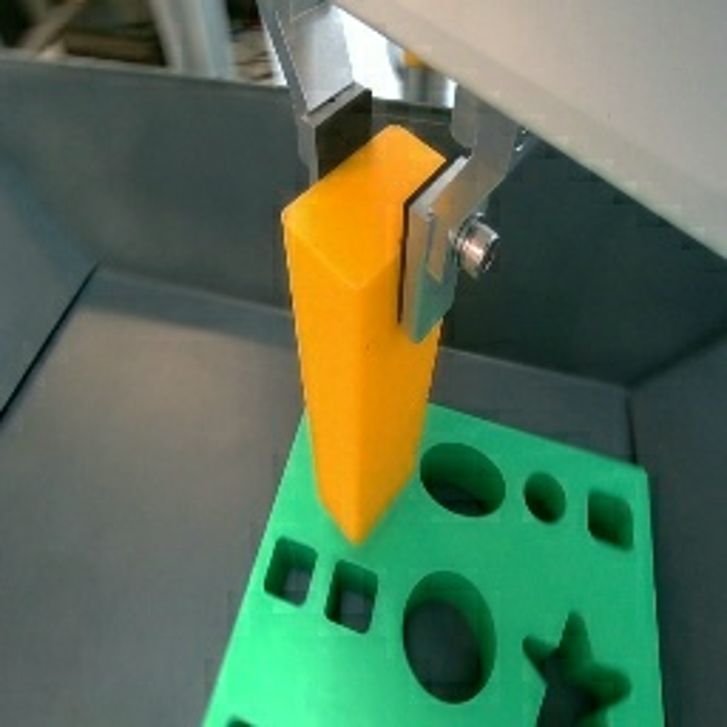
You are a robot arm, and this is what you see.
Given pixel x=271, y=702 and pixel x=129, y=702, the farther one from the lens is pixel x=129, y=702.
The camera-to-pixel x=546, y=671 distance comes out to 28.1 cm.
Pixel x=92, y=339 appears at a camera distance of 42.2 cm.
